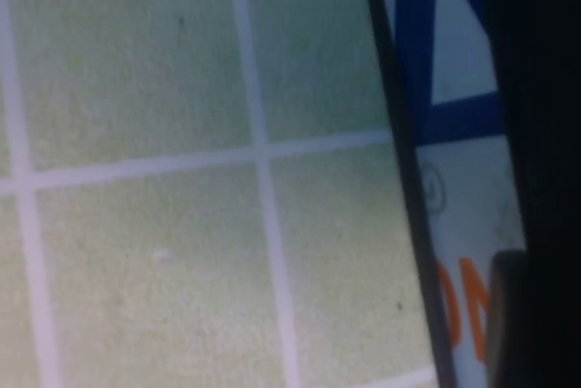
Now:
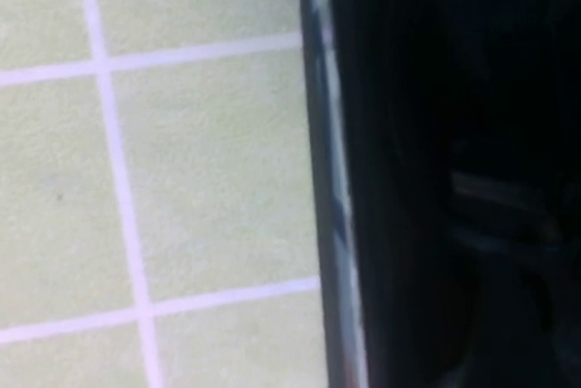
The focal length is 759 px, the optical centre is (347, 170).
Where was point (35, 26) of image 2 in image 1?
out of view
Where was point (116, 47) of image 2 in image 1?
out of view
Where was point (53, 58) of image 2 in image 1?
out of view
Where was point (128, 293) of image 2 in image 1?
[246, 131]
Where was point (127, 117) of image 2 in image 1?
out of view
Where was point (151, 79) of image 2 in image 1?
out of view
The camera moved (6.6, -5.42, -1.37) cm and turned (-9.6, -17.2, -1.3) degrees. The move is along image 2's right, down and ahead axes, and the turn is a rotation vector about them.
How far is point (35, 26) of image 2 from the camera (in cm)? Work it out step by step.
Same point in image 1: out of view, so can't triangulate
Depth by eye ≈ 14.2 cm
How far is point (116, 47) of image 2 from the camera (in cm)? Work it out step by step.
Same point in image 1: out of view, so can't triangulate
Depth by eye ≈ 14.4 cm
